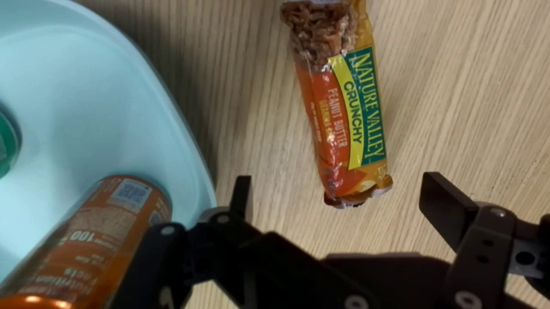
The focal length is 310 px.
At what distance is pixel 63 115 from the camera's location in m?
0.19

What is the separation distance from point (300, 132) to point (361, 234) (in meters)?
0.10

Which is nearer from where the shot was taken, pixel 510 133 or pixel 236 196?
pixel 236 196

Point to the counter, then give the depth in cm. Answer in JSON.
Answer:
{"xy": [464, 86], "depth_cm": 19.6}

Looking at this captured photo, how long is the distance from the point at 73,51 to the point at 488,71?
246 millimetres

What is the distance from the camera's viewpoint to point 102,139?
0.20 metres

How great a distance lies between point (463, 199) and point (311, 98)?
8.8cm

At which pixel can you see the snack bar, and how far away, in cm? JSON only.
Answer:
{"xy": [343, 111], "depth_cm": 17.3}

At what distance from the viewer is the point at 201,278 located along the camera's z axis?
0.11 meters

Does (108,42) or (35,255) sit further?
(108,42)

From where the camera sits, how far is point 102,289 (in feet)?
0.43

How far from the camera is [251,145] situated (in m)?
0.21

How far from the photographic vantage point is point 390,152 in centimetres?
21.2

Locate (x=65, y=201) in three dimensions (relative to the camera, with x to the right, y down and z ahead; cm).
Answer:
(-14.4, 3.4, 21.3)

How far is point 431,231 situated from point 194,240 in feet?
0.65

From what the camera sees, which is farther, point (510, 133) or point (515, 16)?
point (510, 133)

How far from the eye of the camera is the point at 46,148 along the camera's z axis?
0.20 meters

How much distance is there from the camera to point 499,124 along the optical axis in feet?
0.68

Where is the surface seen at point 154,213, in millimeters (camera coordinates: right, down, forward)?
(-74, 38, 188)
